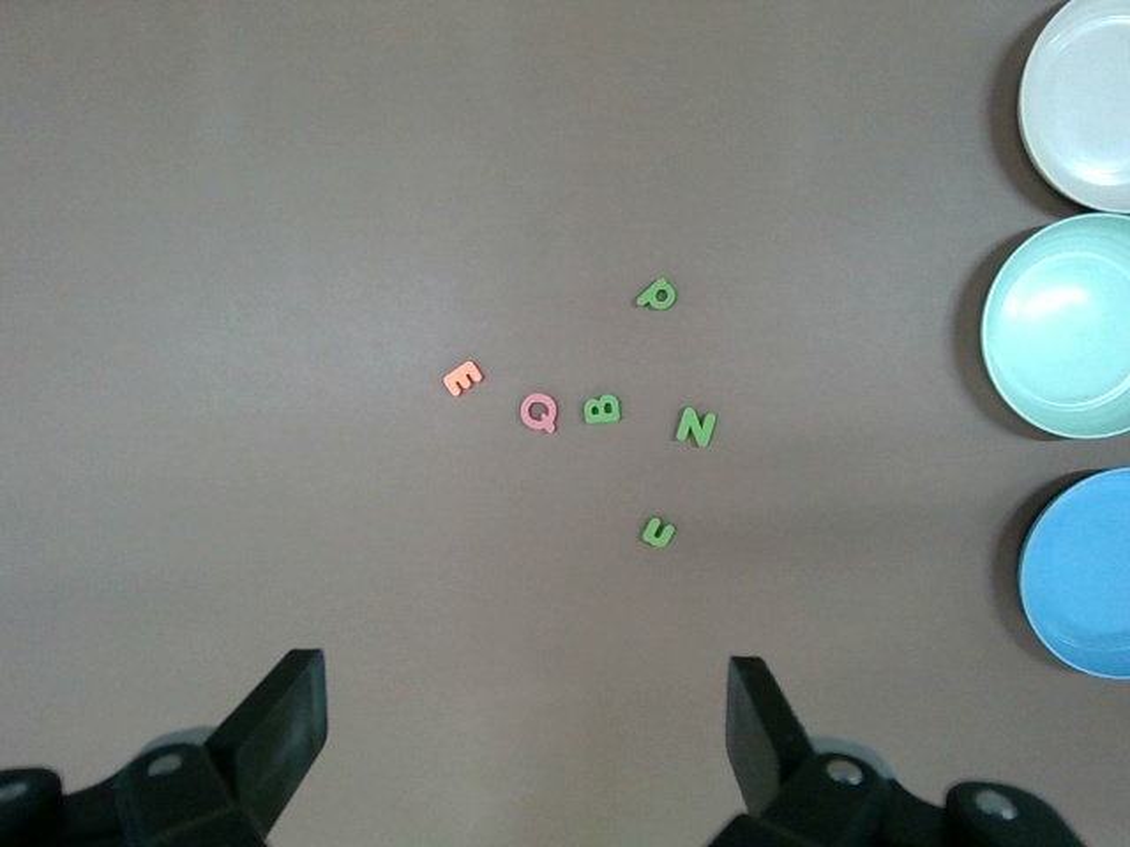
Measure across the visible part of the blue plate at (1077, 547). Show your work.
Actual size ~ 16.8 cm
Opposite edges: (1074, 486), (1074, 666)
Apparent size = 666 - 486 = 180 px
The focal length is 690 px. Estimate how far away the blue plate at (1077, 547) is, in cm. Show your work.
Depth = focal length * actual size / apparent size = 690 * 16.8 / 180 = 64.4 cm
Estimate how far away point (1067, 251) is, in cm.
61.4
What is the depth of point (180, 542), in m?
0.640
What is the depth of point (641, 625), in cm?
64.8
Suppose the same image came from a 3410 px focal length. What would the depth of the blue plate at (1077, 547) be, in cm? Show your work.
Depth = focal length * actual size / apparent size = 3410 * 16.8 / 180 = 318.3 cm
